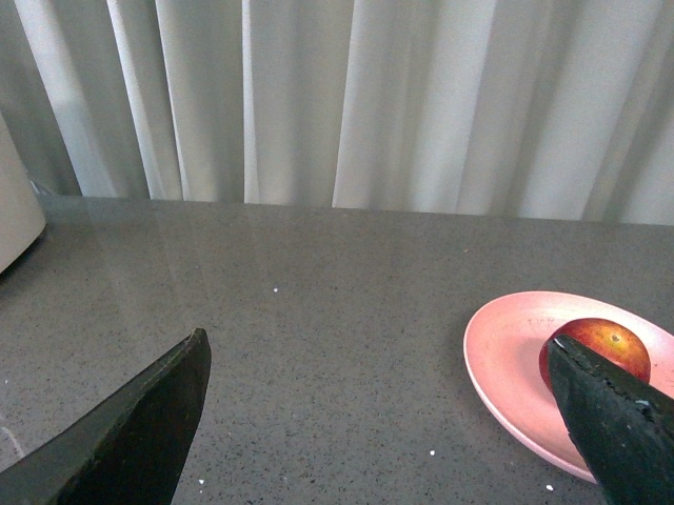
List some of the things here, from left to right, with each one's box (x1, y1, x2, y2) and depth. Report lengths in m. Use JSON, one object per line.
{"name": "white curtain", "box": [0, 0, 674, 224], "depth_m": 0.621}
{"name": "pink plate", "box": [463, 291, 674, 482], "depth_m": 0.441}
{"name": "red apple", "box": [539, 318, 651, 391], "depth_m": 0.340}

